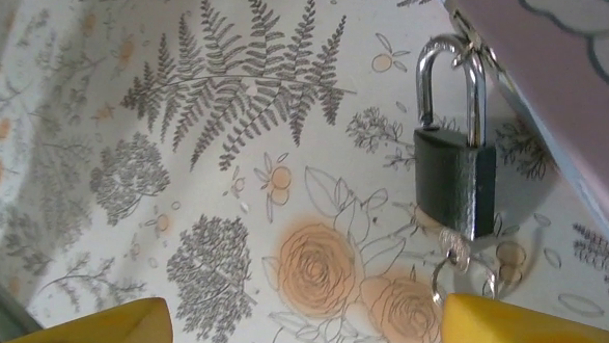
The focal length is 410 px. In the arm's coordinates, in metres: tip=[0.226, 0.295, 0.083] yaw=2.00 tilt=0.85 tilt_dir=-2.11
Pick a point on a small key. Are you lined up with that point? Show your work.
Small key: pixel (454, 248)
Where the gripper would land, going straight down: (405, 293)
Offset right in the image ≈ 0.020 m
Offset up in the image ≈ 0.016 m
Image right, in the arm's axes = (cos(yaw), sin(yaw)) = (cos(2.00), sin(2.00)) = (-0.416, 0.909)
Image up, in the arm's axes = (-sin(yaw), cos(yaw)) = (-0.909, -0.416)
Move = offset right · image right + offset up · image up = 0.020 · (-0.416, 0.909) + 0.016 · (-0.909, -0.416) = (-0.023, 0.012) m
Goal = tip + move = (0.226, 0.295) + (-0.023, 0.012) = (0.203, 0.307) m
Distance to move = √((-0.023)² + 0.012²) = 0.026 m
Lined up (within 0.02 m)? 0.026 ≥ 0.02, so no
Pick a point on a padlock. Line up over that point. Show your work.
Padlock: pixel (454, 186)
Where the gripper would land, going straight down: (405, 293)
Offset right in the image ≈ 0.027 m
Offset up in the image ≈ 0.034 m
Image right, in the arm's axes = (cos(yaw), sin(yaw)) = (cos(2.00), sin(2.00)) = (-0.416, 0.909)
Image up, in the arm's axes = (-sin(yaw), cos(yaw)) = (-0.909, -0.416)
Move = offset right · image right + offset up · image up = 0.027 · (-0.416, 0.909) + 0.034 · (-0.909, -0.416) = (-0.042, 0.010) m
Goal = tip + move = (0.226, 0.295) + (-0.042, 0.010) = (0.184, 0.305) m
Distance to move = √((-0.042)² + 0.010²) = 0.043 m
Lined up before the move (within 0.02 m)? 0.043 ≥ 0.02, so no
